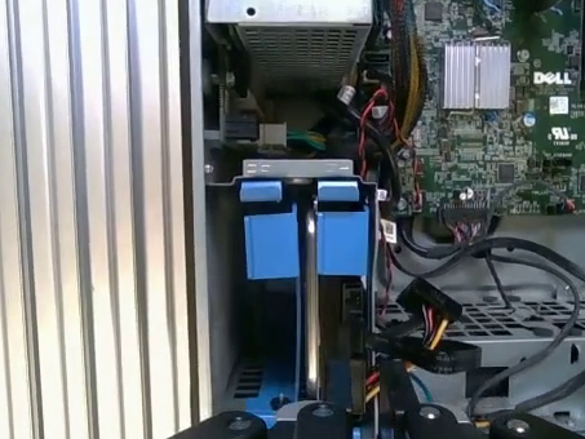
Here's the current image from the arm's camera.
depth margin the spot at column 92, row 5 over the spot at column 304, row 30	16cm
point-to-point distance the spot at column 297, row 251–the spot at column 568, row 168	23cm
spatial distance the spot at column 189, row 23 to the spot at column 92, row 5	21cm
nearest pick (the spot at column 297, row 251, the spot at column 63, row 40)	the spot at column 297, row 251
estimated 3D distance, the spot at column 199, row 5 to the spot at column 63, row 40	21cm
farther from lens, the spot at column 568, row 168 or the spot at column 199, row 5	the spot at column 568, row 168
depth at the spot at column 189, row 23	19cm
